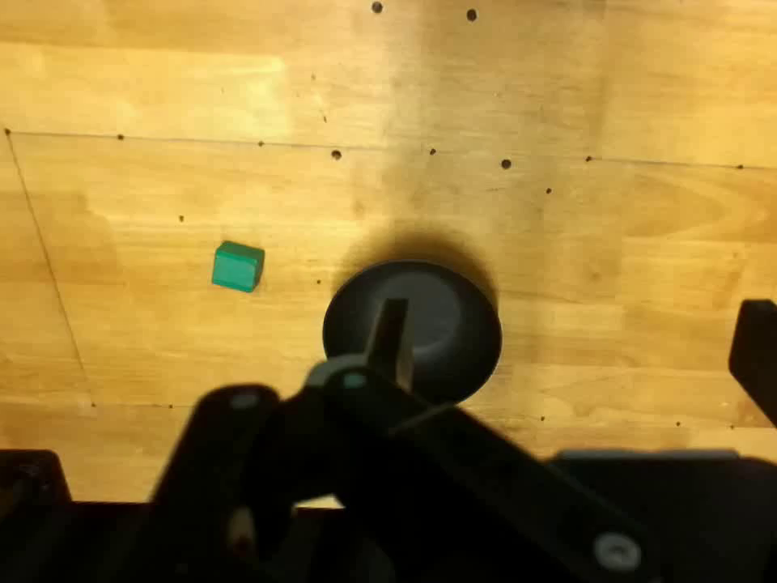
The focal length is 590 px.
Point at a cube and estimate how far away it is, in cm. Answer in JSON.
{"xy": [237, 265], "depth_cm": 47.4}
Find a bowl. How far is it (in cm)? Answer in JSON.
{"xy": [466, 340], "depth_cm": 50.9}
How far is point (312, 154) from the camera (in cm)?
45.1
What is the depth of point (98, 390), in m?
0.551
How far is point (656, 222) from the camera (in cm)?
47.8
